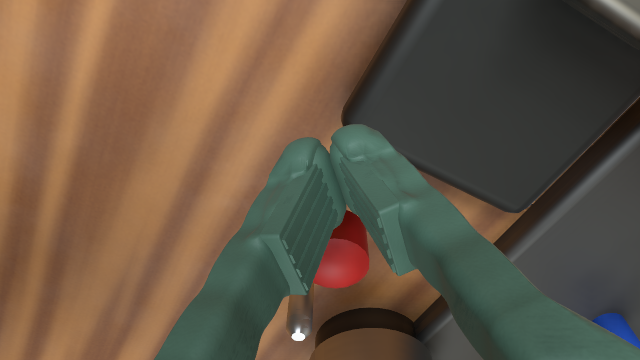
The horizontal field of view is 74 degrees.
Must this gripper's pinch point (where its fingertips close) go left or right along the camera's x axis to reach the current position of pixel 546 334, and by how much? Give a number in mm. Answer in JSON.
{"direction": "right", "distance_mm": 27}

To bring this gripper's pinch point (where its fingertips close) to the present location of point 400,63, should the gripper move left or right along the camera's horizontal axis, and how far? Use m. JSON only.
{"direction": "right", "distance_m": 0.036}

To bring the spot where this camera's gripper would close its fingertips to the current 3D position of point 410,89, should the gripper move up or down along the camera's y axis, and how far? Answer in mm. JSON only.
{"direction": "up", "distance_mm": 45}

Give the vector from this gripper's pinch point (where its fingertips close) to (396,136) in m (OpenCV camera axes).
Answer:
(0.038, -0.021, 0.109)

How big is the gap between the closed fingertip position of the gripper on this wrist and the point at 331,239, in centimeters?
3.0

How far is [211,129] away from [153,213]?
89 mm

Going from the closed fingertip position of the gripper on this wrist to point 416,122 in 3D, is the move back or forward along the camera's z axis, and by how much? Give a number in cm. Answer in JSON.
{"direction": "forward", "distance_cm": 10.3}

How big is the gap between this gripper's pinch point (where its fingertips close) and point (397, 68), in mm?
109

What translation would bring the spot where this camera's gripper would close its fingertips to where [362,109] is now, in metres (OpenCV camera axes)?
(0.018, -0.036, 0.101)

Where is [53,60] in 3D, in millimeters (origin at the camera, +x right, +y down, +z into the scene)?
(-160, -72, 255)

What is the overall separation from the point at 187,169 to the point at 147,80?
0.07 meters

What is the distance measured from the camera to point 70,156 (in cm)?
29.2

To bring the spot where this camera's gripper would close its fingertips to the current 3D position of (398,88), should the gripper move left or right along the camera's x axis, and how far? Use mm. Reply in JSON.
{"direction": "right", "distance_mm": 36}

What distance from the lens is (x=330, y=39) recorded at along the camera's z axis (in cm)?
24.4

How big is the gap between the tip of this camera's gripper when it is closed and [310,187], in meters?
0.02

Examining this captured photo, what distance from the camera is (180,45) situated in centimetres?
24.8

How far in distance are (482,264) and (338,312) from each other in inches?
12.49

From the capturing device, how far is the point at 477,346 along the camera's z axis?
0.254 feet

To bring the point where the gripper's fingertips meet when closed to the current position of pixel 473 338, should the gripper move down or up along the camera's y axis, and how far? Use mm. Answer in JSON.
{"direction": "down", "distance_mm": 33}

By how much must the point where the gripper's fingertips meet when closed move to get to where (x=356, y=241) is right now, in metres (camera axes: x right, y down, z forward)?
(0.008, 0.026, 0.019)
